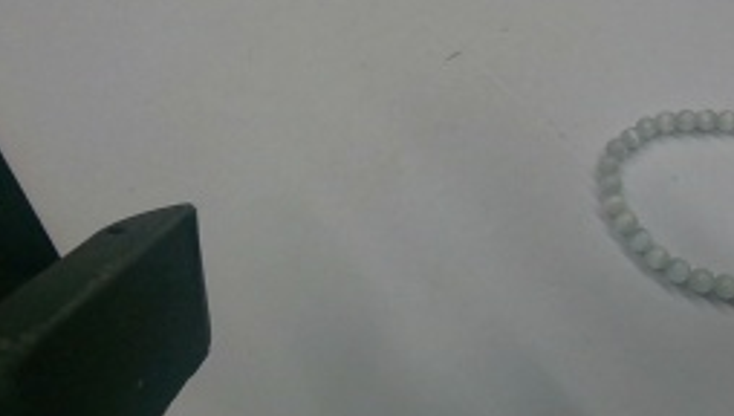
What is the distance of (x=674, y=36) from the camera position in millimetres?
182

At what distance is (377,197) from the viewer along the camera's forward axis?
17.0cm

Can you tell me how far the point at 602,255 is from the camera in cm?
15.3

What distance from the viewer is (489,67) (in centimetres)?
18.6

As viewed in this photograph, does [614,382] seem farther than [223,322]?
No

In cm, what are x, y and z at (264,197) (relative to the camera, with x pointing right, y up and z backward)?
(-2.7, 0.3, -17.5)

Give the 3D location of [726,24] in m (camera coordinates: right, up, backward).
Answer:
(0.113, 0.058, -0.182)

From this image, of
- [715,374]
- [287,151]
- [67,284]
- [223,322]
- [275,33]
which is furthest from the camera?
[275,33]

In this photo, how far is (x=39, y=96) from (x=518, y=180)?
0.147 m

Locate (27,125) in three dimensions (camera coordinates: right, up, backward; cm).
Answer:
(-9.9, 2.5, -19.9)

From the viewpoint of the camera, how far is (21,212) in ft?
0.617

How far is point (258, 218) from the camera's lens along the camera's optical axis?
0.567 ft

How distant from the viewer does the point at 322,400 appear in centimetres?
14.8

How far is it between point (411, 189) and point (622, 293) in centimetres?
6.1

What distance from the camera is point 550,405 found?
13.9 centimetres

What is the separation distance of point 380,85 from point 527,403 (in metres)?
0.100

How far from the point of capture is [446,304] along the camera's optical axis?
6.07 inches

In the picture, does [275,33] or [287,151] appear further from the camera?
[275,33]

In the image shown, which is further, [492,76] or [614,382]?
[492,76]

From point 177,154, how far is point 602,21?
13.4 cm

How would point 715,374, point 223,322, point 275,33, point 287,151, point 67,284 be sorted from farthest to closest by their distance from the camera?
point 275,33, point 287,151, point 223,322, point 715,374, point 67,284

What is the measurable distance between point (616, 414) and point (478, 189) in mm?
66
